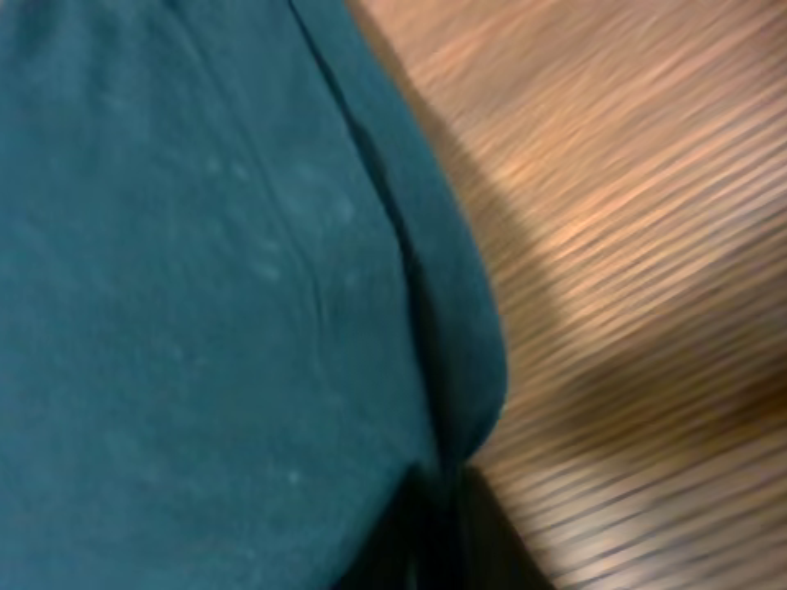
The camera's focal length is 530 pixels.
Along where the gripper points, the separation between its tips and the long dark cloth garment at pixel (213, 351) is 1.0in.
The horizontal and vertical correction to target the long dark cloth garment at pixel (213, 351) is 1.9in left and 0.5in up.
